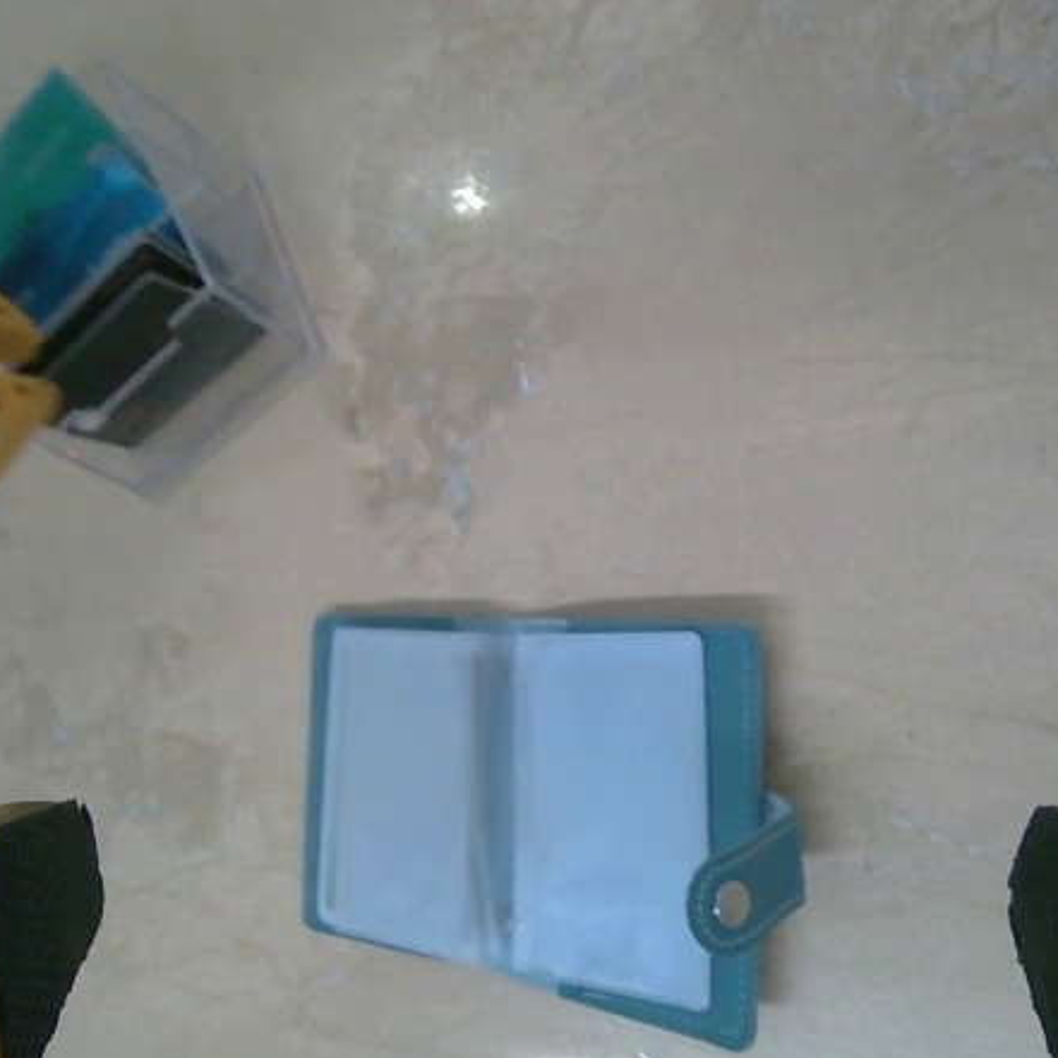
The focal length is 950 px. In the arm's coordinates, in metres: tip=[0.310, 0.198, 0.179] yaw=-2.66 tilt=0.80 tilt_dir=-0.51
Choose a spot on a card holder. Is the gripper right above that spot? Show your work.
Card holder: at (538, 804)
Going straight down, the gripper lands at: (880, 748)
Offset right in the image: about -0.093 m
Offset up in the image: about -0.018 m
Image right, in the arm's axes = (cos(yaw), sin(yaw)) = (cos(-2.66), sin(-2.66)) = (-0.886, -0.463)
Image up, in the arm's axes = (-sin(yaw), cos(yaw)) = (0.463, -0.886)
Move = offset right * image right + offset up * image up = -0.093 * (-0.886, -0.463) + (-0.018) * (0.463, -0.886) = (0.074, 0.059) m
Target = tip + move = (0.310, 0.198) + (0.074, 0.059) = (0.384, 0.257) m
Distance to move = sqrt(0.074^2 + 0.059^2) = 0.095 m
Lined up (within 0.02 m)? 0.095 >= 0.02, so no
